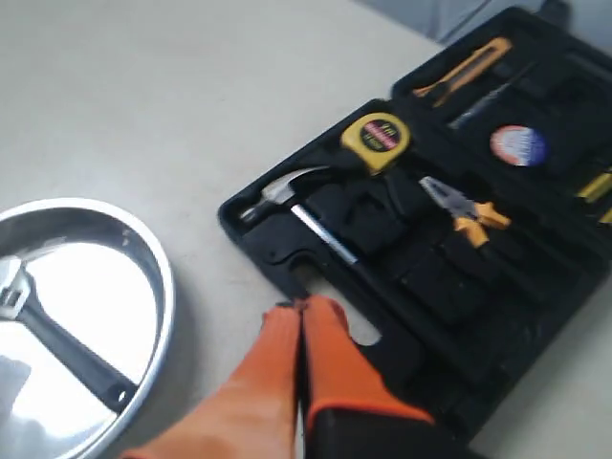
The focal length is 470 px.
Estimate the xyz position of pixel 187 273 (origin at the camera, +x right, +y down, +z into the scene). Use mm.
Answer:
(-105, 58, 424)

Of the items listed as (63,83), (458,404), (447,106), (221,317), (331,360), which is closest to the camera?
(331,360)

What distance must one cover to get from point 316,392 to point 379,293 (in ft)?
1.001

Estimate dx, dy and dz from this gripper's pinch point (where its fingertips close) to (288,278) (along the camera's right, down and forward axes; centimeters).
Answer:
(-1.3, 2.5, 26.9)

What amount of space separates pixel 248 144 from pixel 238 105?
6.1 centimetres

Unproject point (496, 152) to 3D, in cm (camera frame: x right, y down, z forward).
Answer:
(18.2, -5.4, 45.0)

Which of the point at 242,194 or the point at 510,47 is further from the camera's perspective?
the point at 510,47

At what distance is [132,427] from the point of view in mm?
356

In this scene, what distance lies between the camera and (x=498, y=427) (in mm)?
345

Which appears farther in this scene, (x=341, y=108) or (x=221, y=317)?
(x=341, y=108)

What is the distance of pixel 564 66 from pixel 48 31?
2.100ft

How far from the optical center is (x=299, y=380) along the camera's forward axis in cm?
10.0

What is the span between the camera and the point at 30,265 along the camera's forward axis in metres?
0.428

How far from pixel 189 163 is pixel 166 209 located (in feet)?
0.199

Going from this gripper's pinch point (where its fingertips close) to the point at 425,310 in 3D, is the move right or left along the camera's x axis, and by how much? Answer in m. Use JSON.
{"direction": "right", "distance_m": 0.095}

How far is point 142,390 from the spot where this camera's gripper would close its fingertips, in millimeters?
265

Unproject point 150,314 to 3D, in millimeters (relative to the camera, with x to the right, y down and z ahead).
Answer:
(-130, 88, 399)

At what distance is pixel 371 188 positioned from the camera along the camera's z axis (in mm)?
443

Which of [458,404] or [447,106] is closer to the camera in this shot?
[458,404]

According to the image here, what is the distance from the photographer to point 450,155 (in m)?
0.448

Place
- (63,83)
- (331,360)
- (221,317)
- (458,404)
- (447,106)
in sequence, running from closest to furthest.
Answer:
(331,360) → (458,404) → (221,317) → (447,106) → (63,83)

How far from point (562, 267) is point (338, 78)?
30.9 centimetres

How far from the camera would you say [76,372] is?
1.216 ft

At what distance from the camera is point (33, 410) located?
362 mm

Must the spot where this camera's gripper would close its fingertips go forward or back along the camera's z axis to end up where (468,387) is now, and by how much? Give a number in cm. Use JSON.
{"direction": "forward", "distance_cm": 21.6}

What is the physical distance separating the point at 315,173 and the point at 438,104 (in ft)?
0.519

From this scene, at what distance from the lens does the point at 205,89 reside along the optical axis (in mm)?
555
